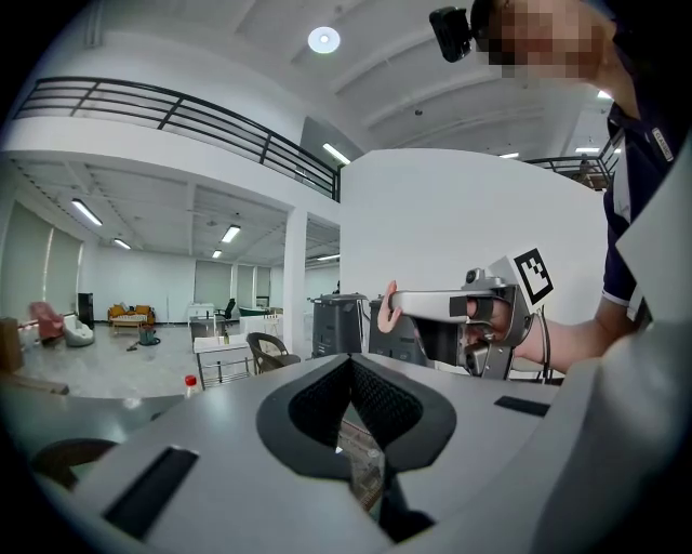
Measured from the camera, the spot at [275, 276] is 6.05 m away.
Of the spot at [325, 166] and the spot at [218, 153], the one with the larger depth is the spot at [325, 166].
As for the spot at [311, 198] and the spot at [467, 163], the farther away is the spot at [311, 198].
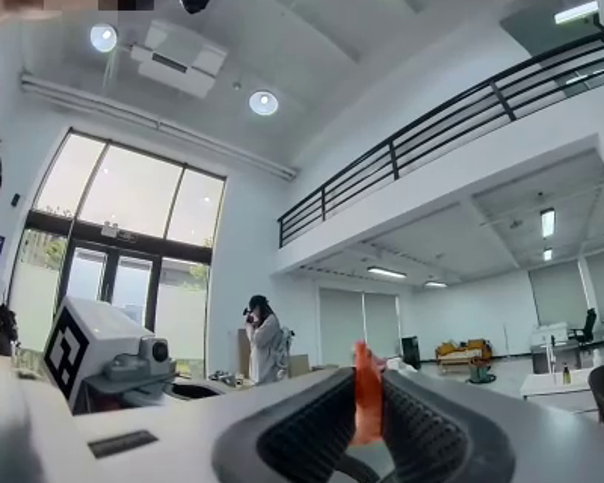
Measured from the camera, the spot at [422, 261] is 4.35 m away.
Of the spot at [462, 135] and the spot at [429, 49], the one with the larger depth is the spot at [429, 49].
As for the spot at [311, 279] and the spot at [576, 346], the farther away is the spot at [311, 279].
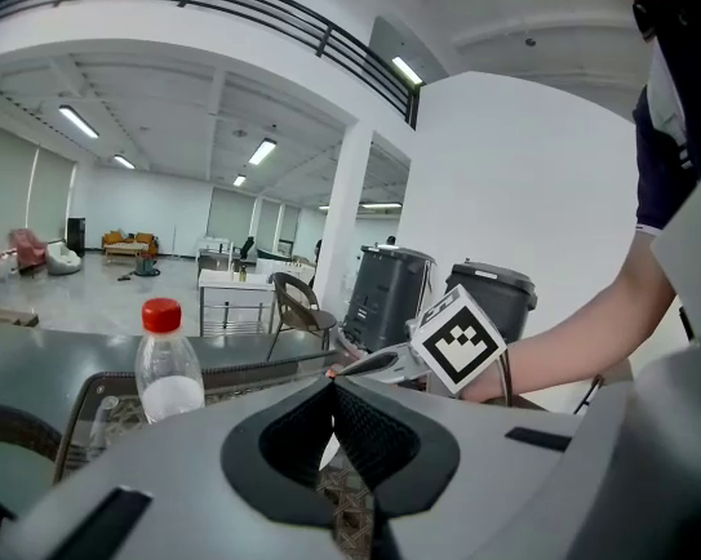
Measured from the camera, the spot at [310, 249] is 5.57 m away.
Of the spot at [327, 146] and the spot at [443, 147], the one with the larger depth is the spot at [327, 146].
As for the spot at [149, 316] and the spot at [452, 341], the farther away is the spot at [452, 341].
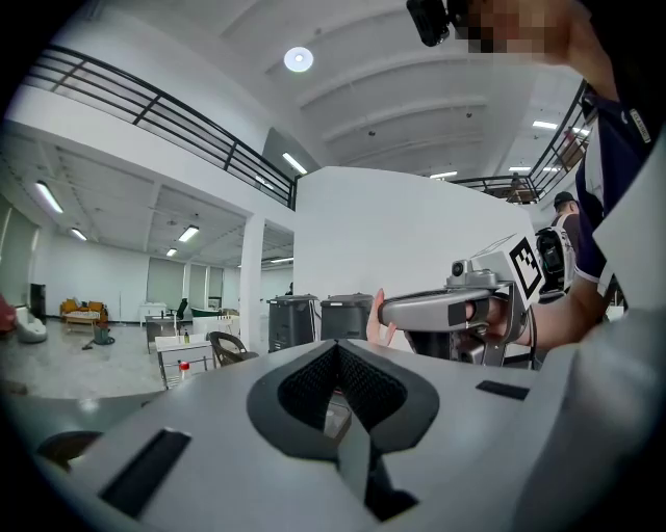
Measured from the camera, the spot at [355, 194] is 2.62 m away.
Of the spot at [300, 242] and the spot at [446, 175], the one with the larger depth is the spot at [446, 175].
As for the spot at [358, 312] and the spot at [324, 145], the farther away is the spot at [324, 145].
